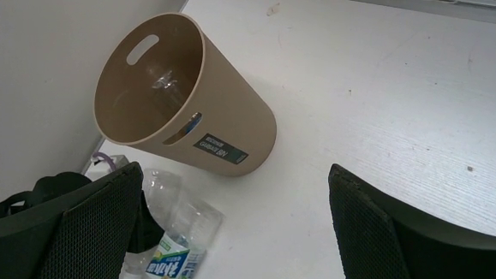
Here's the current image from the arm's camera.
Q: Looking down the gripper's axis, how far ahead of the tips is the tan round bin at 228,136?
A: 21.5 centimetres
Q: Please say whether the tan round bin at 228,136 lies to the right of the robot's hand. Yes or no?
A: no
